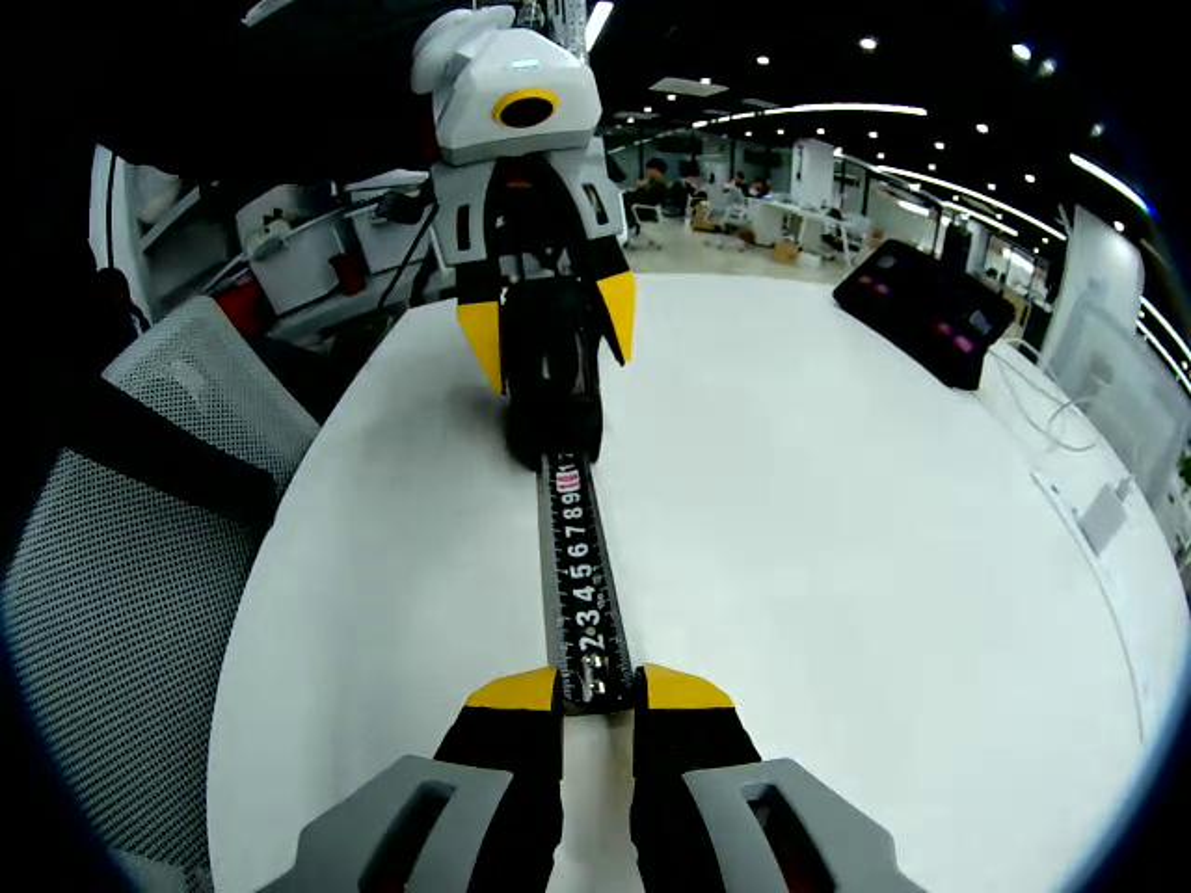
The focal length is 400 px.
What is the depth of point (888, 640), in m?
0.121
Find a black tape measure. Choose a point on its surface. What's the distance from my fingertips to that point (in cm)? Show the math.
Where the fingertips would meet: at (610, 655), depth ~ 12.5 cm
Black tape measure: at (588, 642), depth ~ 12.4 cm
Ahead = object depth - fingertip depth = 12.4 - 12.5 = -0.1 cm
Right of the fingertips ~ -0.7 cm
Down from the fingertips ~ -0.6 cm
Distance = sqrt(ahead**2 + right**2 + down**2) = sqrt((-0.1)**2 + (-0.7)**2 + (-0.6)**2) = 0.9 cm
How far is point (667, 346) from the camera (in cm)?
30.1
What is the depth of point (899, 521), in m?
0.164
